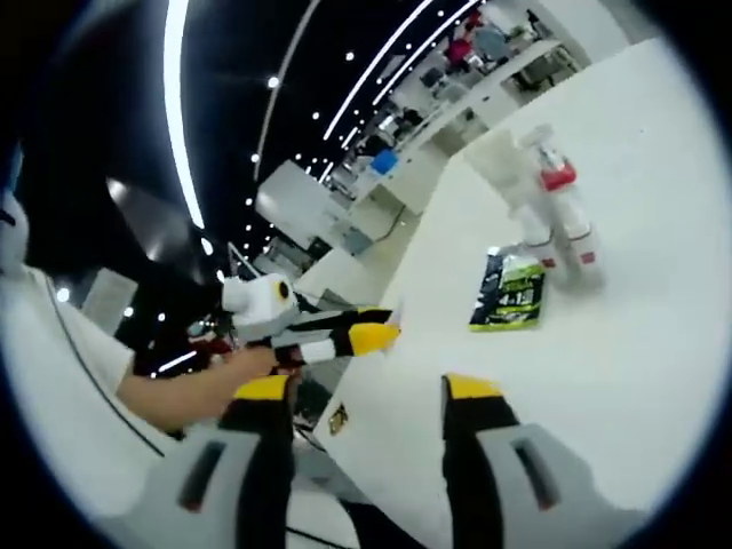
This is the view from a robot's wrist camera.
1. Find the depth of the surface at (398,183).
about 279.0 centimeters
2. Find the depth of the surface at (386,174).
about 285.8 centimeters
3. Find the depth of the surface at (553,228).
about 18.0 centimeters
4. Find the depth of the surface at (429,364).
about 34.1 centimeters
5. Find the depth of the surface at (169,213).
about 41.7 centimeters
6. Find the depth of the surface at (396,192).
about 292.6 centimeters
